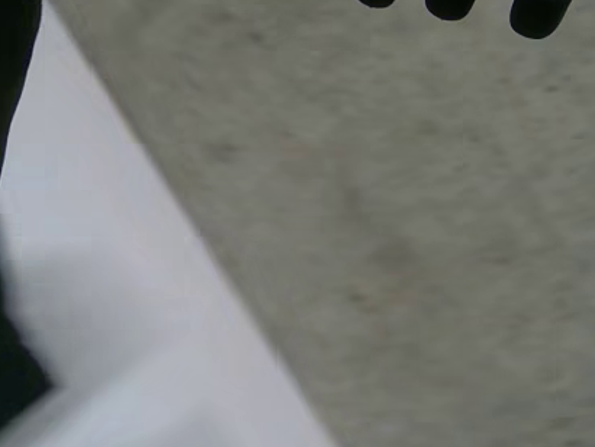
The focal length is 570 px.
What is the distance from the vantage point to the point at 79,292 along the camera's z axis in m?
0.36

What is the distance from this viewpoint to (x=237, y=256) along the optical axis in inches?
23.86

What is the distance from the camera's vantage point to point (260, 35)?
573mm

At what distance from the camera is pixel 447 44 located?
54.5 centimetres

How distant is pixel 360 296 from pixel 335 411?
12.7 centimetres

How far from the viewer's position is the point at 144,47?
0.59m

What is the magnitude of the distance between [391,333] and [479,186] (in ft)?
0.56

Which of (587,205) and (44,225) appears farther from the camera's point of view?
(587,205)

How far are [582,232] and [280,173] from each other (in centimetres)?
29.4

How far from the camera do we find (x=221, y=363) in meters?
0.48

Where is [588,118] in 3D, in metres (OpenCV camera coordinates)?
(0.268, -0.097, 0.534)

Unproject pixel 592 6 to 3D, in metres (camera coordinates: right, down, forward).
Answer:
(0.267, -0.197, 0.521)

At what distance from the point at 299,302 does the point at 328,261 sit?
0.175ft

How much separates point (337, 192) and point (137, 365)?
0.28 meters

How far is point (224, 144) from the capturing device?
594 mm

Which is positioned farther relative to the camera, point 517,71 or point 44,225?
point 517,71

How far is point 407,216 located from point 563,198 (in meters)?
0.14

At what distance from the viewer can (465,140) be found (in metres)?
0.55

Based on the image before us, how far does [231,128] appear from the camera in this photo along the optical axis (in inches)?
23.23

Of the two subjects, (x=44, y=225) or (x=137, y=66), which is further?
(x=137, y=66)

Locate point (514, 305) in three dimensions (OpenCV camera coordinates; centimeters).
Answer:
(21.0, 7.9, 56.5)
